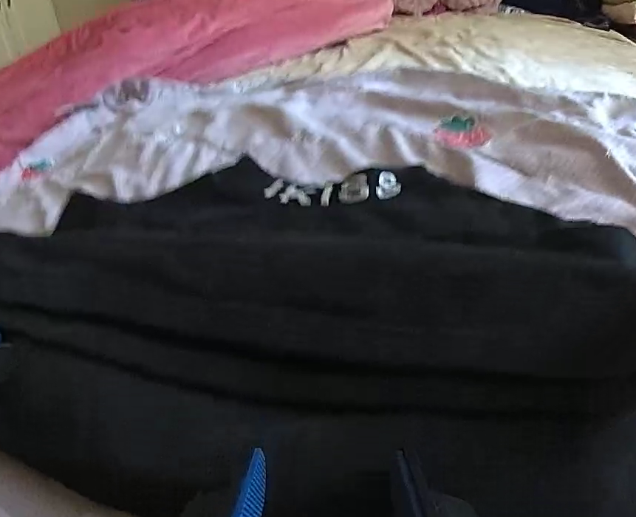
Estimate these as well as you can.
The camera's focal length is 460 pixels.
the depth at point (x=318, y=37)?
Somewhere near 35.0 in.
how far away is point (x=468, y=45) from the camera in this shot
Close to 31.8 in.
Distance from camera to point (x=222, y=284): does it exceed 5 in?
yes
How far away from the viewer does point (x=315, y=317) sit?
Roughly 6.3 in.
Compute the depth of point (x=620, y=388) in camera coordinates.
That's 4.9 in.
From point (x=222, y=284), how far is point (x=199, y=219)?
Around 5.3 in, point to point.
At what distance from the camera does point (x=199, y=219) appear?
About 11.8 in.
